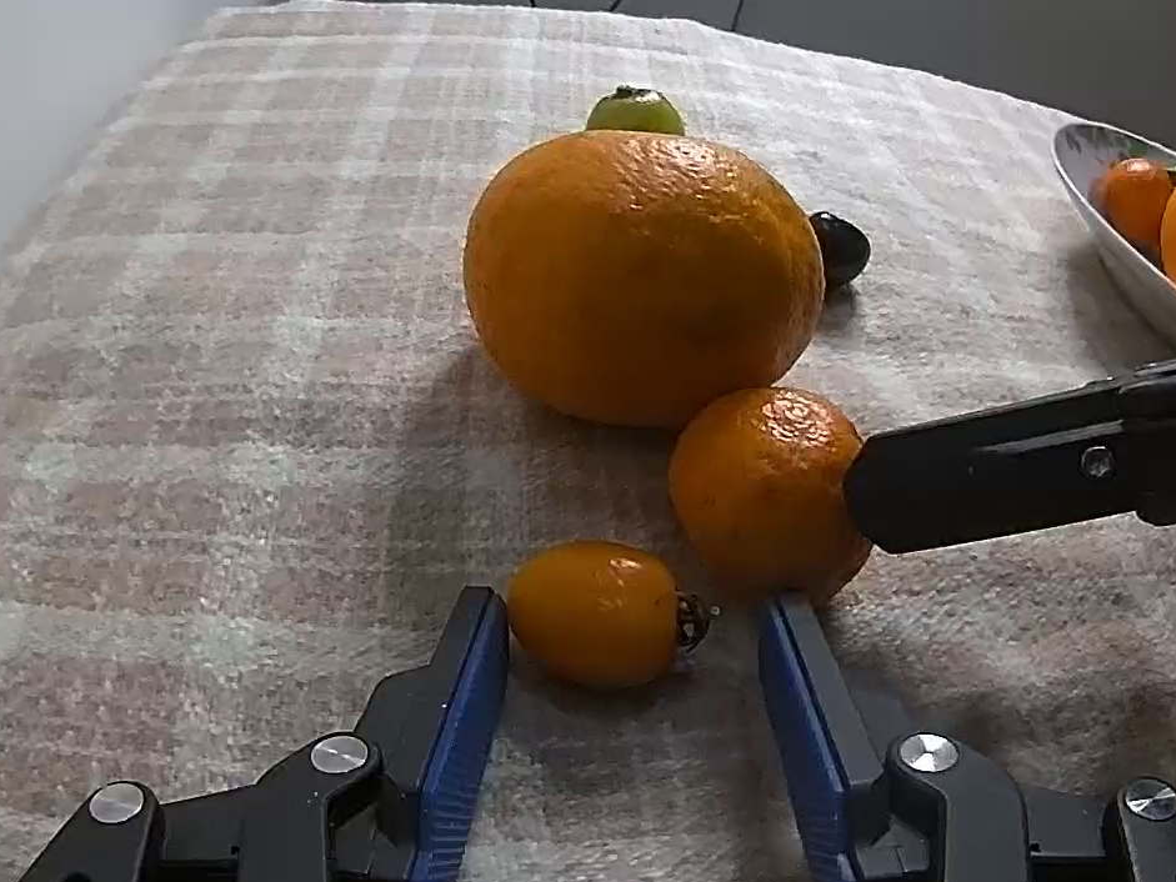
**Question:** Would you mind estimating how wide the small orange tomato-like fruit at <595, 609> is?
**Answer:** 2.7 cm.

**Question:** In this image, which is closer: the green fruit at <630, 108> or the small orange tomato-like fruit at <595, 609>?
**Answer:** The small orange tomato-like fruit.

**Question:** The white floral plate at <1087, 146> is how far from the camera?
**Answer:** 28.1 cm.

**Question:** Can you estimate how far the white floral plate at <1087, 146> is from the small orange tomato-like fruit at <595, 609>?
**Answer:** 30.3 cm.

